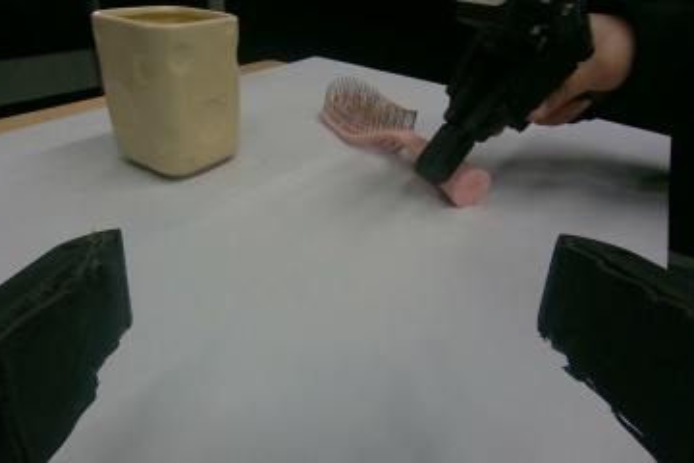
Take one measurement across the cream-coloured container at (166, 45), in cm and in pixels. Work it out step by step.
Actual size ~ 9.9 cm
Edges: (104, 92), (237, 90)
Size in pixels = sqrt((237 - 104)**2 + (92 - 90)**2) = 133 px
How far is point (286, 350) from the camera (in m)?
0.197
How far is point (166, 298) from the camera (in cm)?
22.0
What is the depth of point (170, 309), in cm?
21.4
